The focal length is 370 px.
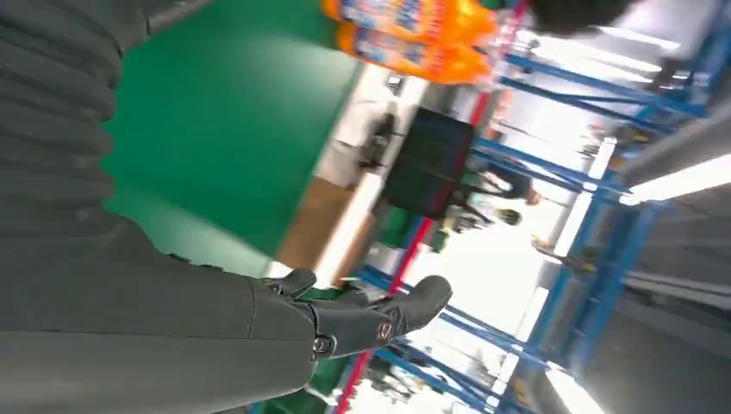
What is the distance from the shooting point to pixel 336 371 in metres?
2.886

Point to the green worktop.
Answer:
(233, 120)

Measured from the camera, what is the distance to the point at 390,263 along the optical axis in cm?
301.2

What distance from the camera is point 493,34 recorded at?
0.543 meters

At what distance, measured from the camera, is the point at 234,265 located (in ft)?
2.225

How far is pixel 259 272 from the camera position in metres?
0.777

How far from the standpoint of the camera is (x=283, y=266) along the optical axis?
0.880 m

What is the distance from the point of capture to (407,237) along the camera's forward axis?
2.757m
